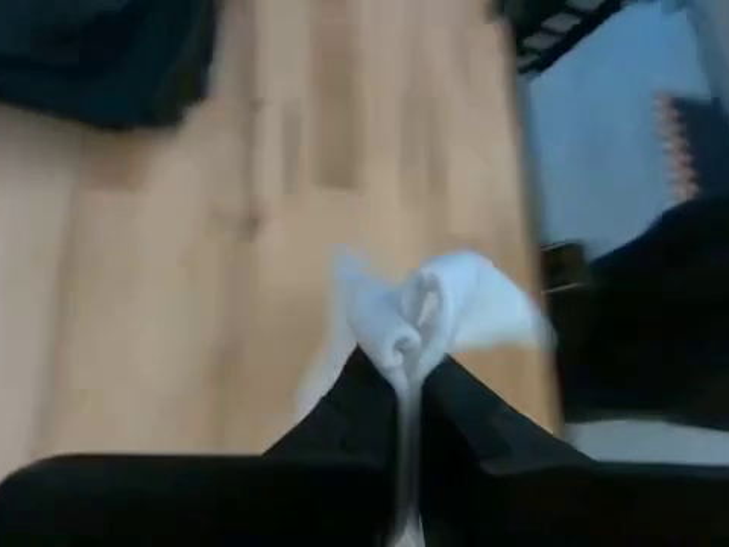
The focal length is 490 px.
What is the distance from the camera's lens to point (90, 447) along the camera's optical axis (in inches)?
11.98

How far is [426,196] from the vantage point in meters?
0.46

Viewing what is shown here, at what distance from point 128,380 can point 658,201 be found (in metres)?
1.78

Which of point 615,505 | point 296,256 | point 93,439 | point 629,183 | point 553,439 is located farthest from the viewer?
point 629,183

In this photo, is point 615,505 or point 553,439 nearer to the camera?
point 615,505

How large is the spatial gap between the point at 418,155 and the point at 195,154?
0.673 feet

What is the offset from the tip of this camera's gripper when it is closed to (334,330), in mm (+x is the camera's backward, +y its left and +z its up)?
(-282, 31, -25)

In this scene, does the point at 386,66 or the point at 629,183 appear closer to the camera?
the point at 386,66

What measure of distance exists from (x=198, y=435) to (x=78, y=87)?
241mm

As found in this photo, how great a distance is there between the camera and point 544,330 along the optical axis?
475 mm

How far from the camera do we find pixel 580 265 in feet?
1.47

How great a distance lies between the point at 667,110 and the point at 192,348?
202.6 centimetres

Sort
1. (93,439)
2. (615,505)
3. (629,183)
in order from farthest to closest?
(629,183), (93,439), (615,505)

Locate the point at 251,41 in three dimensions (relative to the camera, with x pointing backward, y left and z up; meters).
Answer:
(-0.429, 0.100, 0.203)

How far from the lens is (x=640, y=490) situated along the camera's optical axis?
0.115 feet

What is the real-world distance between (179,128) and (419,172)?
0.706 feet

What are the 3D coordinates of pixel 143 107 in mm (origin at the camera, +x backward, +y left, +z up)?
(-328, 150, 113)

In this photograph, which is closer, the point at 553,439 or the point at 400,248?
the point at 553,439

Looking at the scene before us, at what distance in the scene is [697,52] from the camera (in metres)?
2.01

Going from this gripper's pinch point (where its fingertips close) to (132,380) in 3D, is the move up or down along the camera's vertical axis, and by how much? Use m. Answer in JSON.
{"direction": "down", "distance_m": 0.051}

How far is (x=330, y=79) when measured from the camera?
0.45m

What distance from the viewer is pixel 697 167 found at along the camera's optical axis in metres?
1.79

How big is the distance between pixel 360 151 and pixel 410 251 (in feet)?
0.33

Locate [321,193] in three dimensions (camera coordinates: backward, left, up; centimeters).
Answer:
(-41.9, 3.7, 6.8)

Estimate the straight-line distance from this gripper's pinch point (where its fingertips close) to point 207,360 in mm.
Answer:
269

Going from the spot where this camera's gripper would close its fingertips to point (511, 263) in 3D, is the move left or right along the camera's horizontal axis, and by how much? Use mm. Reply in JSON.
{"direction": "right", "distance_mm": 135}

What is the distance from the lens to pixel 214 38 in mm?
386
